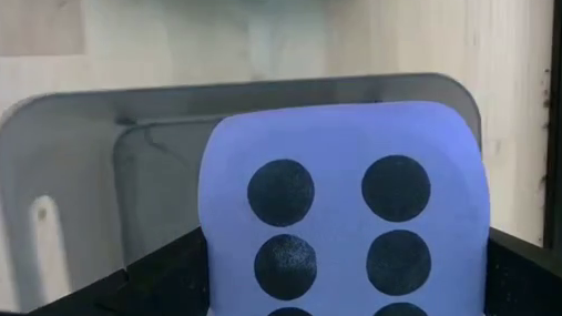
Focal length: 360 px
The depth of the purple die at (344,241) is 3 in.
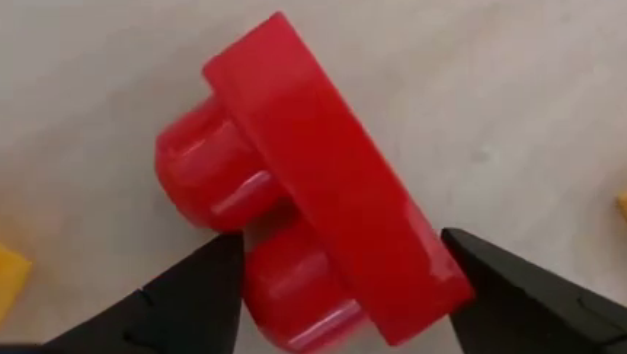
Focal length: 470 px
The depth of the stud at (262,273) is 4 in.
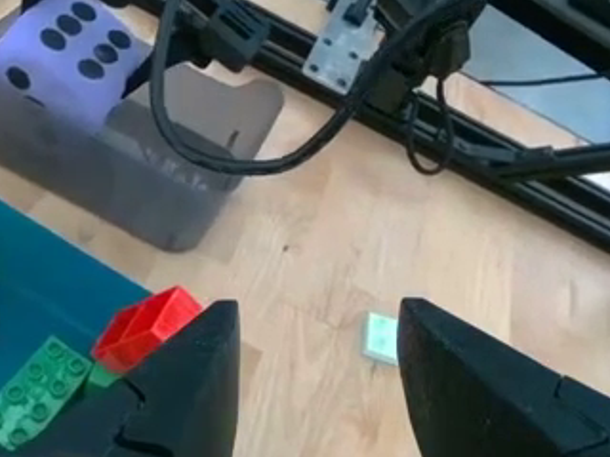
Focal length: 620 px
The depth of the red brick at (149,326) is 12 in.
